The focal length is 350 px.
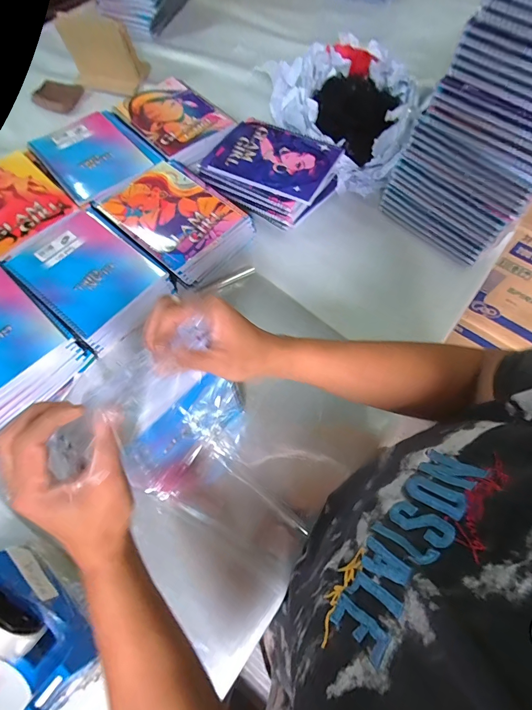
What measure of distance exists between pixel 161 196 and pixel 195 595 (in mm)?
578

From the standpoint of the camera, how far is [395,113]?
0.639 m

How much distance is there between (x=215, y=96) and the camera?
2.973ft

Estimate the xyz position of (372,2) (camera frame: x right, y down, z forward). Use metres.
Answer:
(0.303, -1.000, 0.999)

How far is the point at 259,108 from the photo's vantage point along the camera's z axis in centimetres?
82.6

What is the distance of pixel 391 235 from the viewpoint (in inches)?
25.43

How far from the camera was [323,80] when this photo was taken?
0.692m

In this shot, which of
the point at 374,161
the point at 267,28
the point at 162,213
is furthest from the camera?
the point at 267,28

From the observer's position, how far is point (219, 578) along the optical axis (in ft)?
1.384

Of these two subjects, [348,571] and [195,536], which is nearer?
[348,571]

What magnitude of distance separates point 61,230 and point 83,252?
2.26 inches

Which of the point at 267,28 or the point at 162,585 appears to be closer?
the point at 162,585

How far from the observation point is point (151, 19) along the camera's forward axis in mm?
861

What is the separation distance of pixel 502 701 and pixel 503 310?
913 millimetres

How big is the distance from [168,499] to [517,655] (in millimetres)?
398

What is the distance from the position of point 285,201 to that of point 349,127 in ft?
0.691

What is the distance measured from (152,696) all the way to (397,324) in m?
0.542

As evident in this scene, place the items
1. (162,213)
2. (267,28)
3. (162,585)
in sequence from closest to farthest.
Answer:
(162,585), (162,213), (267,28)

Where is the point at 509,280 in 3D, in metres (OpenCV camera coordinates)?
(0.544, -0.166, 0.786)

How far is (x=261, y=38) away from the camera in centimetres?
102.3

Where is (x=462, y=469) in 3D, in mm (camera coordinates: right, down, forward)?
(127, 74, 227)

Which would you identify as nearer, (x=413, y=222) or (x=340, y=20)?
(x=413, y=222)

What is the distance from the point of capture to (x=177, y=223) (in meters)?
0.560
